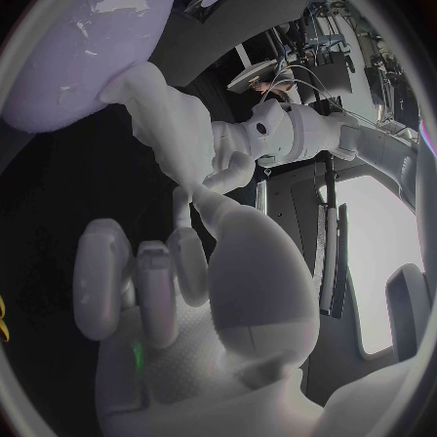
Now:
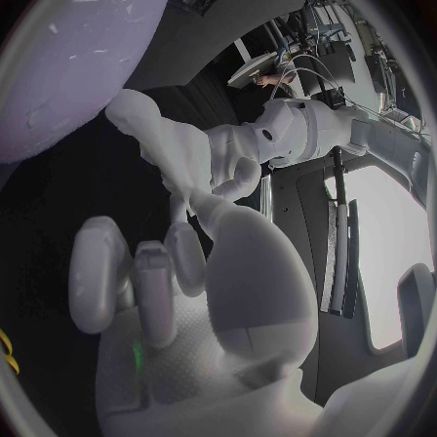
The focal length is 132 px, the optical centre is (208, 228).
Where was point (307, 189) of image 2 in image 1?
[301, 195]
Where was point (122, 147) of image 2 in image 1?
[121, 143]
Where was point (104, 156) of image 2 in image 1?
[104, 150]
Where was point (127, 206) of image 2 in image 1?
[123, 200]
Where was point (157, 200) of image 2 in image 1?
[153, 196]
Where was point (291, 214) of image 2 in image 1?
[284, 218]
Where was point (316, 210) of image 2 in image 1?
[309, 215]
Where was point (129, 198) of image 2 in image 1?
[125, 192]
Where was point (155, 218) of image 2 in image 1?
[150, 214]
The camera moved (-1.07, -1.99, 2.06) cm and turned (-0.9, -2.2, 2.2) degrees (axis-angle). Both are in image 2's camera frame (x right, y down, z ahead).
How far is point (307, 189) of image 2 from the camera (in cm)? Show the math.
Match in image 1: (301, 195)
Lens distortion: too large to triangulate
Estimated depth ≈ 178.0 cm
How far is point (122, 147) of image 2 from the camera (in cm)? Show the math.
Match in image 1: (121, 143)
Lens distortion: too large to triangulate
Estimated depth ≈ 52.5 cm
